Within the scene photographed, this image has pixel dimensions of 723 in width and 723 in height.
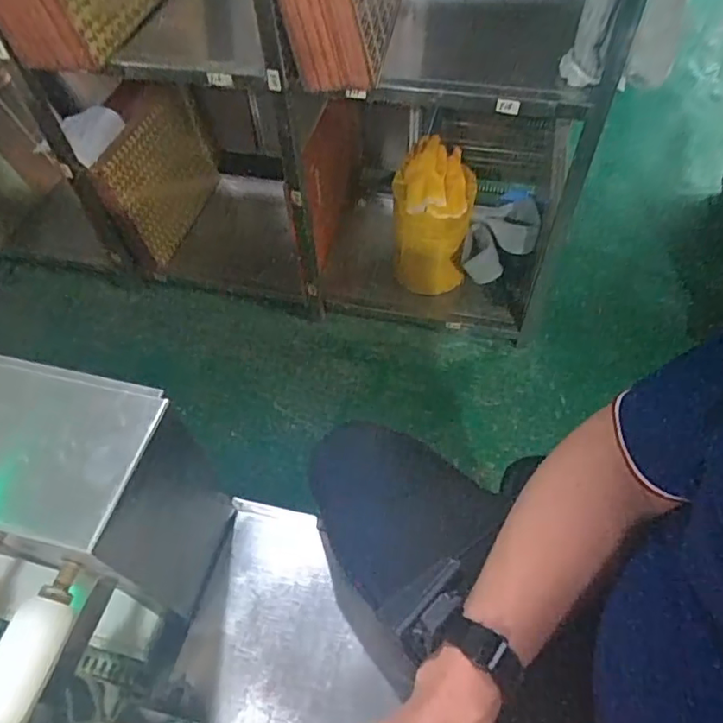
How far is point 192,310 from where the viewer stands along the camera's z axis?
1.674m

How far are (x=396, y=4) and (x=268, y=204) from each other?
0.797m

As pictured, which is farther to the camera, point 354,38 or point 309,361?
point 309,361

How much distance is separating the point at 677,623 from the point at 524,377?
1.205 m

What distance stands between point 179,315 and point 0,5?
0.817 m

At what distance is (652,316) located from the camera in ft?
5.007

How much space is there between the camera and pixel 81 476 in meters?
0.470

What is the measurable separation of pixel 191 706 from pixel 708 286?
5.103 feet

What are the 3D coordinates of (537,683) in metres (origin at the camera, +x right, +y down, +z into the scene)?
(0.138, 0.252, 0.441)

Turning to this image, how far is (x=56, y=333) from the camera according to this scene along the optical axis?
5.604 ft

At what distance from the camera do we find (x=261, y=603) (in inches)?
25.57

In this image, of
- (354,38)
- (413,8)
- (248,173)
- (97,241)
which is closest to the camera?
(354,38)

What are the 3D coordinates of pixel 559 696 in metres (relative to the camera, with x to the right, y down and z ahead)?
(0.153, 0.258, 0.435)

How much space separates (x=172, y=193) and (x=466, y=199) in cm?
94.5

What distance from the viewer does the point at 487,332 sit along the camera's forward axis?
1.598 m

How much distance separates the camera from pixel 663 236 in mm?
1712

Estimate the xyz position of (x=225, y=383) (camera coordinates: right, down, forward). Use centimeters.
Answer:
(-38.2, 6.3, 157.7)

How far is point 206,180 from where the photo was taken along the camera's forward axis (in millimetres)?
1843

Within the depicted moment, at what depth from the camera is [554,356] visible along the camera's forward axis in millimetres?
1581

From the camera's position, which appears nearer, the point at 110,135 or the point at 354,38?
the point at 354,38

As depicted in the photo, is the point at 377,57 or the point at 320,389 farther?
the point at 320,389

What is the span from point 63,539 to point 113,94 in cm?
166.8

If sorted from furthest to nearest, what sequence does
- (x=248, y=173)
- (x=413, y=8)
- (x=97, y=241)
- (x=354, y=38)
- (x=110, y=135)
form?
(x=248, y=173)
(x=97, y=241)
(x=110, y=135)
(x=413, y=8)
(x=354, y=38)
